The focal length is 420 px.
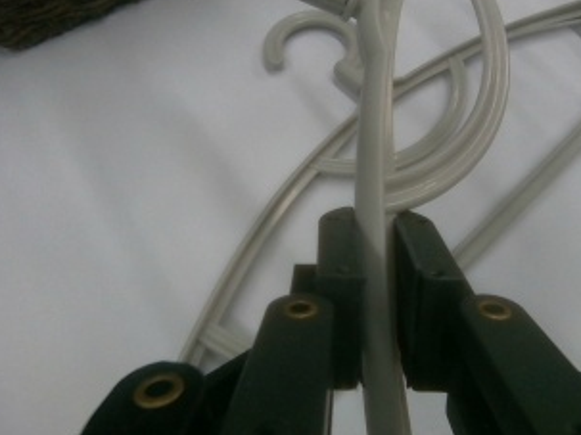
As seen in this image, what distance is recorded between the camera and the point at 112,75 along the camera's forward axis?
0.28 m

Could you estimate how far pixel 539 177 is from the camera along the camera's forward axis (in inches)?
8.45

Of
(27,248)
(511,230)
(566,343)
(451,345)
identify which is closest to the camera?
(451,345)

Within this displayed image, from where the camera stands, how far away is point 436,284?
0.07 metres

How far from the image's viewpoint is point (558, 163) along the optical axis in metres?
0.22

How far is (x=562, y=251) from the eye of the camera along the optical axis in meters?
0.20

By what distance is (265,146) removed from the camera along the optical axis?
0.24 meters

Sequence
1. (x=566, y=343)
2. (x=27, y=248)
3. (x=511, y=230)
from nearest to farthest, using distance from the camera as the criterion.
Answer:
(x=566, y=343) < (x=511, y=230) < (x=27, y=248)

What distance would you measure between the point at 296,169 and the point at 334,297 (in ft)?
0.53

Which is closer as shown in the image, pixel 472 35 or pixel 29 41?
pixel 472 35

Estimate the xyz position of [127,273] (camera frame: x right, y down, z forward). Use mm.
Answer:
(-80, 28, 216)

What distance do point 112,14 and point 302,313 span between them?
0.30 m

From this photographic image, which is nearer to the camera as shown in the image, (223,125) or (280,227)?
(280,227)

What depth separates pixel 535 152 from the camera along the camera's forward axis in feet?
0.73

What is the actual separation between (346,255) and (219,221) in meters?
0.15

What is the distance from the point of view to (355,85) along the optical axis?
0.25 m

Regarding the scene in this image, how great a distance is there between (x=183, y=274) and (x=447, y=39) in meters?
0.22

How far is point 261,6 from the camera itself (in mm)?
293

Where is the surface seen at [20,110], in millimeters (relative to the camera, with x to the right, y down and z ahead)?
(-163, -65, 269)

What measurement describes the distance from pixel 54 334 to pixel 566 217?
0.26 metres

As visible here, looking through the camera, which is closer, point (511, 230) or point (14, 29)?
point (511, 230)

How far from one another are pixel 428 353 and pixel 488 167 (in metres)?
0.18

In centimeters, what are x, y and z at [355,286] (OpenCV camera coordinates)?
(1.2, 1.3, 7.5)
